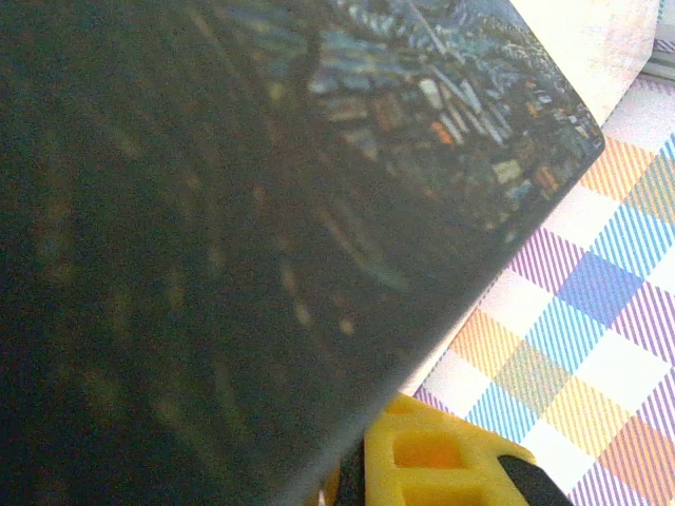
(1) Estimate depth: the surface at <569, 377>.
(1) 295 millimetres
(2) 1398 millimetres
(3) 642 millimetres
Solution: 3
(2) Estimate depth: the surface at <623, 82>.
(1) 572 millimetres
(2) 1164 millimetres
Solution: 1
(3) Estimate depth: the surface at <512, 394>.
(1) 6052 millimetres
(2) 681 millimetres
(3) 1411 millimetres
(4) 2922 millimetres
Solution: 2
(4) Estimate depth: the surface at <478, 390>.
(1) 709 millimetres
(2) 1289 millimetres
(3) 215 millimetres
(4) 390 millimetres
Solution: 1
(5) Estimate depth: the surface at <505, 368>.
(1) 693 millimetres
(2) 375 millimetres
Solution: 1
